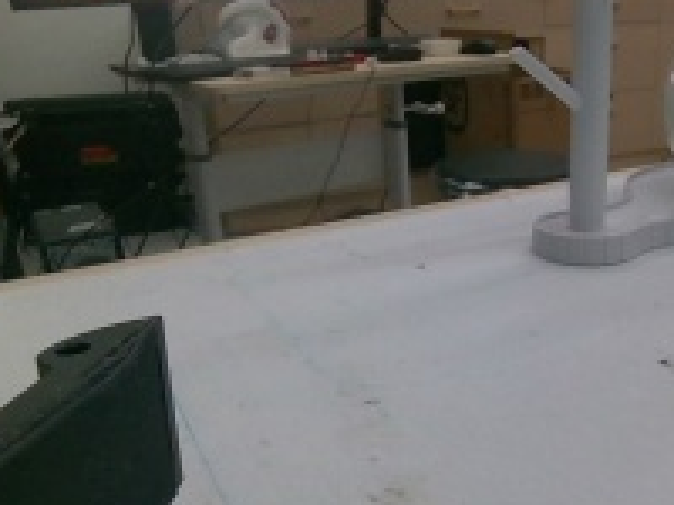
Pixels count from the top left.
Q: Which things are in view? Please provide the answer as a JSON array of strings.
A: ["grey post with an angled branch", "grey base with curved edges", "white work surface", "black gripper part", "background table", "wooden cabinets", "cables"]
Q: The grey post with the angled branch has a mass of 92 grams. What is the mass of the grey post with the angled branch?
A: The grey post with the angled branch has a mass of 92 grams.
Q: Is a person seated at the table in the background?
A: No, nobody is seated there.
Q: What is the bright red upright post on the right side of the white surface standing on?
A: The post is grey, not red; it stands on a grey base with curved edges.
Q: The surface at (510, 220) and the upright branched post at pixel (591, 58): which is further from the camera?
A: surface at (510, 220)
